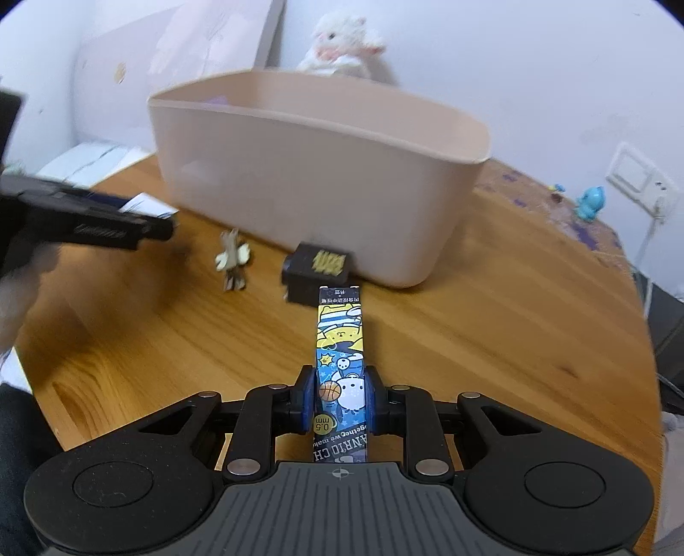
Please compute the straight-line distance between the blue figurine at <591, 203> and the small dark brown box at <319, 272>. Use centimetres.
52.9 cm
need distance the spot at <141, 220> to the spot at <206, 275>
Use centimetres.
6.9 cm
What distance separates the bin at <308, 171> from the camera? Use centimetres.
18.2 cm
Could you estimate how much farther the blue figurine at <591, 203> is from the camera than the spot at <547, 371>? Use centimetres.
20.8 cm
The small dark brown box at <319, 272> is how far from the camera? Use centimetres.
20.0 cm
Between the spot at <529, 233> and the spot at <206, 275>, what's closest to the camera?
the spot at <206, 275>
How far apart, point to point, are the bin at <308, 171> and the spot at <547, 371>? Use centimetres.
22.6 cm
